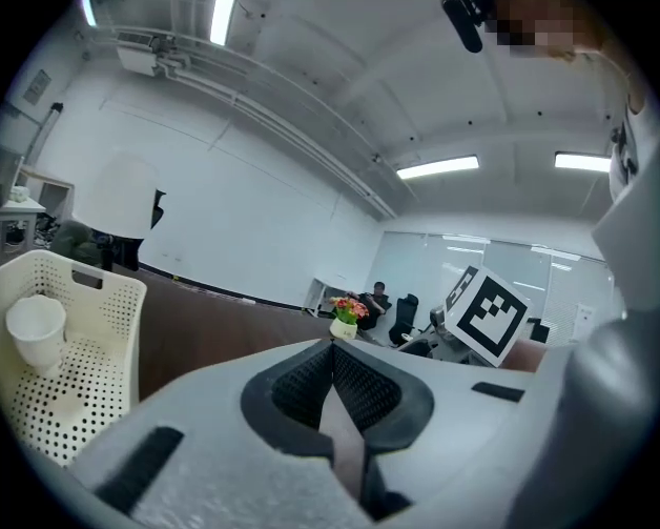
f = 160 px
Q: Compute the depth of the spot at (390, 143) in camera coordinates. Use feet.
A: 8.2 feet
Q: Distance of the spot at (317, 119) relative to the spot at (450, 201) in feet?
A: 9.5 feet
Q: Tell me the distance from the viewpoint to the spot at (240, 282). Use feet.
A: 7.9 feet
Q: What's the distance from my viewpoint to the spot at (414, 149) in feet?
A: 7.3 feet
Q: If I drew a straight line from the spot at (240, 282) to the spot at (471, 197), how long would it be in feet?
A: 14.3 feet
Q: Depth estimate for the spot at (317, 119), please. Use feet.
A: 7.2 feet
